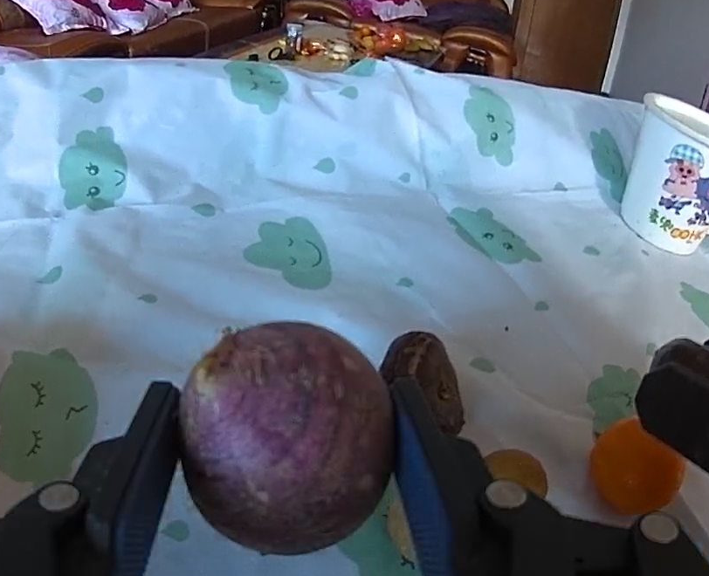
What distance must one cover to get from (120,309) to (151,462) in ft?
0.475

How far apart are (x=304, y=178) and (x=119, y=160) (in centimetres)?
11.8

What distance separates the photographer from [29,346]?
18.8 cm

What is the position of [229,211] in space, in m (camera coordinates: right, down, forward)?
(-0.072, -0.044, 0.302)

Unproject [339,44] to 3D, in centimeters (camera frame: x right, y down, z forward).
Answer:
(-4.2, -98.8, 201.3)

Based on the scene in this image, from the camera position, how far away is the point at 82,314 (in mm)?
209

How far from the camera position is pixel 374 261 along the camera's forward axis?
0.283 m

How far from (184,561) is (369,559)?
0.185 feet

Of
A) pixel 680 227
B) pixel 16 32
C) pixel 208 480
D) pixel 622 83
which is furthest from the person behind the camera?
pixel 622 83

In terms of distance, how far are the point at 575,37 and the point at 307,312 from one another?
14.689ft

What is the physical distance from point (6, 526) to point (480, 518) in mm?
73

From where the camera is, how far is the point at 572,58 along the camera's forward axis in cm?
386.1

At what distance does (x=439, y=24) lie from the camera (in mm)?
3171

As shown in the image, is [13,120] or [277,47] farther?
[277,47]

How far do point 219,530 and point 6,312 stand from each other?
0.170m

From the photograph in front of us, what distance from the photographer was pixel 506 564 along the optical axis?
68mm

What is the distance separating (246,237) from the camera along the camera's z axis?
0.926 feet

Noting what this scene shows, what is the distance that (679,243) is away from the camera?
349mm

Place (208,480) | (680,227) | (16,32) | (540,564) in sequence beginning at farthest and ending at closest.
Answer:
1. (16,32)
2. (680,227)
3. (208,480)
4. (540,564)

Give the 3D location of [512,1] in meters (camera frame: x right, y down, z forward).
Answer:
(1.338, -2.246, 3.702)

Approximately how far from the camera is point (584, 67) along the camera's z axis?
3.881 m

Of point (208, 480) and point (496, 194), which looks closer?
point (208, 480)

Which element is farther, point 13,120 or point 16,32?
point 16,32
